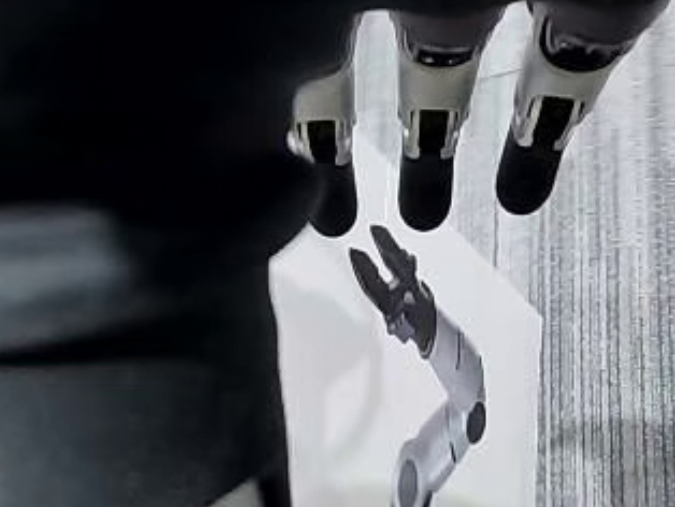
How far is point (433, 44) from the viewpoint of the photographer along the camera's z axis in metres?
0.128

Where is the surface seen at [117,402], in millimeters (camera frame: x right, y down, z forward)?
(-20, 14, 59)

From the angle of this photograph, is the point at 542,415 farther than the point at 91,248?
Yes

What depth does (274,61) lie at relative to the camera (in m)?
0.053

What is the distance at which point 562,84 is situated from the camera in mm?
132

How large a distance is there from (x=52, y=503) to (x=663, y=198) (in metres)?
0.546

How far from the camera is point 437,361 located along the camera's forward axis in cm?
29.3

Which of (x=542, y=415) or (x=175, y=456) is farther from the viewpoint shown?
(x=542, y=415)

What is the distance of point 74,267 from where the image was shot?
5.3 centimetres

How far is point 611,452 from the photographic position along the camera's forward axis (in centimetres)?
48.7

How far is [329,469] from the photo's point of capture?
0.706ft

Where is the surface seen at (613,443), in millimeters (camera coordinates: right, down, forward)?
(218, 150, 488)

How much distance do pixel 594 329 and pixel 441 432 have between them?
28.2 cm

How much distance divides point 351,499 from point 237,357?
0.583 feet

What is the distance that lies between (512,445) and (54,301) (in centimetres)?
38.6

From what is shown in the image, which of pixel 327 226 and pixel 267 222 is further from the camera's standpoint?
pixel 327 226

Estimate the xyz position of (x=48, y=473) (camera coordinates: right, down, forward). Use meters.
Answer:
(-0.027, 0.021, 0.061)

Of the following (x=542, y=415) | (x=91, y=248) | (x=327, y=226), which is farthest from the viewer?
(x=542, y=415)

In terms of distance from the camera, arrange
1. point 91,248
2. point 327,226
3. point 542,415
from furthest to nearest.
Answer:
point 542,415 → point 327,226 → point 91,248

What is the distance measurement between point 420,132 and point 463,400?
0.190m

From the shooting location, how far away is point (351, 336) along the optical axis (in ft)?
0.770

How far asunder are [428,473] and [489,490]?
0.096 metres

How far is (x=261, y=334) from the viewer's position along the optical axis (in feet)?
0.214
